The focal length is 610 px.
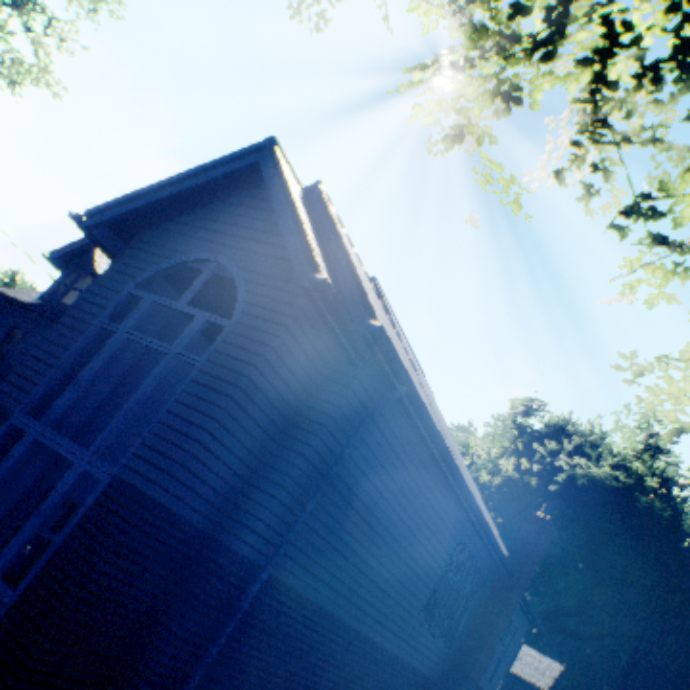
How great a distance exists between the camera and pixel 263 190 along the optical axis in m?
10.4

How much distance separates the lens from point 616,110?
4506 millimetres

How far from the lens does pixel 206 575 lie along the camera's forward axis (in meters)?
7.64

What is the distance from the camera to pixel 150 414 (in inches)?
486

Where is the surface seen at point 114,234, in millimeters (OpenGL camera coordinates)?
(-3775, 1749, -11054)

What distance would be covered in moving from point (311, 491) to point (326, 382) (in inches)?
61.7

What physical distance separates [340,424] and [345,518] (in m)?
1.71

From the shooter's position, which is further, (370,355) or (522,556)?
(522,556)

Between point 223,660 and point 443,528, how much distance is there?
18.4ft

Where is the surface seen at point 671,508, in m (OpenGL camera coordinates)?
(25.44, -12.69, -44.00)

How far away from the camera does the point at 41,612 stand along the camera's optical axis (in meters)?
6.83

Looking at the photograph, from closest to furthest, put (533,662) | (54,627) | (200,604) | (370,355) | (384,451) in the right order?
(54,627) < (200,604) < (370,355) < (384,451) < (533,662)

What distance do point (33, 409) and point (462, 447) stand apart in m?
58.9

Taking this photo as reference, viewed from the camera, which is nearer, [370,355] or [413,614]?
[370,355]

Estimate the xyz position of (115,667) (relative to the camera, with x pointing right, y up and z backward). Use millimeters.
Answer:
(-2751, -3927, -7306)

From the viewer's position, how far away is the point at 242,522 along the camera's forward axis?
7930mm

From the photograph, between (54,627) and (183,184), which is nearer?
(54,627)

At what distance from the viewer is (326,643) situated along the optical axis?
9777mm

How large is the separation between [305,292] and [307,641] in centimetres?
554

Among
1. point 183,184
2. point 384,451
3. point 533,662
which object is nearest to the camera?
point 384,451

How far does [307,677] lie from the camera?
9.59 m

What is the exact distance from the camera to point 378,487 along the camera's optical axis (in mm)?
9824

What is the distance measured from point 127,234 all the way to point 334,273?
396 cm
